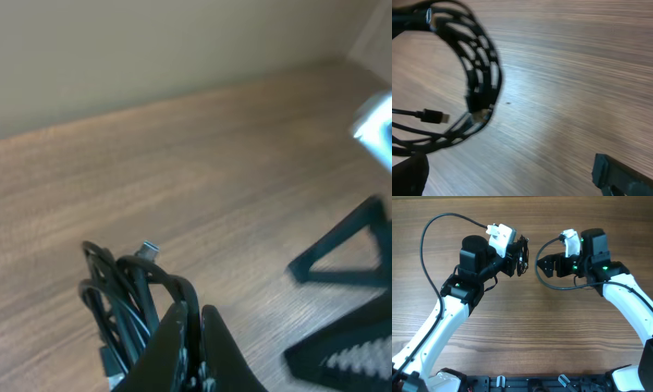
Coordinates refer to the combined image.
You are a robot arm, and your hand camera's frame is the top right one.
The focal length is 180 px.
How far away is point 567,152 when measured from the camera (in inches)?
9.02

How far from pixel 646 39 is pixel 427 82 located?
1.381ft

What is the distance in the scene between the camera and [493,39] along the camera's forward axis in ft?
1.143

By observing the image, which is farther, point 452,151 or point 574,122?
point 452,151

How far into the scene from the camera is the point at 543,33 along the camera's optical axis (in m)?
0.299

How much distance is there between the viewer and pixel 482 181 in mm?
269

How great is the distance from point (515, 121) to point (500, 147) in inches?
1.82

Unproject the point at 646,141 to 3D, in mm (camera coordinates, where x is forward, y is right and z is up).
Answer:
(198, 135, -48)

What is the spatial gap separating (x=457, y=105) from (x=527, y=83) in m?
0.149

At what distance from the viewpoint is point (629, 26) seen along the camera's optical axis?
24.1cm

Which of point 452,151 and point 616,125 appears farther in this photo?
point 452,151

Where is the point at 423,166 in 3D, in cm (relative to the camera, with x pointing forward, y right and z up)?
(8.8, -5.1, -3.5)

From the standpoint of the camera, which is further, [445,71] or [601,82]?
[445,71]

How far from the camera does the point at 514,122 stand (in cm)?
27.4

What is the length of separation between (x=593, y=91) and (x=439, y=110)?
11.59 inches

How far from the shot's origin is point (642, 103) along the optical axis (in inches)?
8.26

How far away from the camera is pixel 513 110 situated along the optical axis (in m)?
0.282
